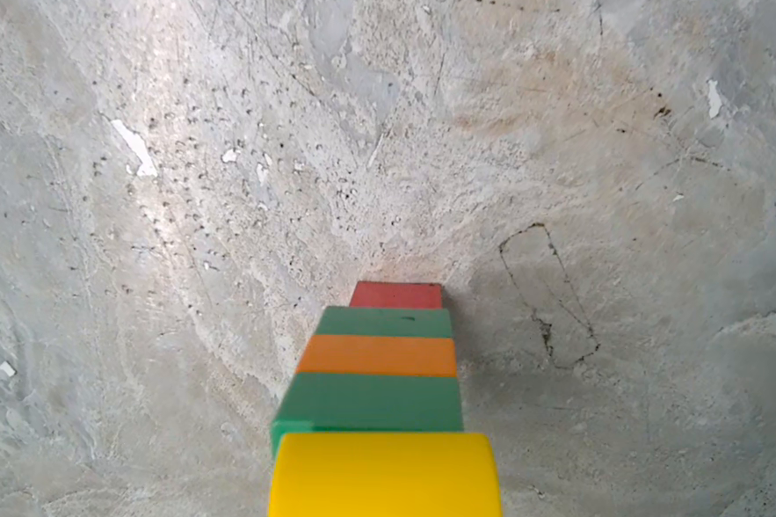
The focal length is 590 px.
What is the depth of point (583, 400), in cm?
23.8
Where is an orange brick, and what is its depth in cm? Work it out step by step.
Position in the image: (385, 355)
Edge pixels: (303, 353), (455, 357)
Apparent size = sqrt((455 - 303)^2 + (357 - 353)^2) = 152 px
True size: about 3.1 cm
Distance = focal length * true size / apparent size = 590 * 3.1 / 152 = 12.0 cm
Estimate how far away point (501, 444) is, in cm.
24.6
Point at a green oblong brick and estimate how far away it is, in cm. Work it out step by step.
Position in the image: (332, 399)
Edge pixels: (276, 415), (459, 392)
Apparent size = sqrt((459 - 276)^2 + (415 - 392)^2) = 184 px
True size: about 3.3 cm
Distance = focal length * true size / apparent size = 590 * 3.3 / 184 = 10.6 cm
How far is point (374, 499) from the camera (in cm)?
8.2
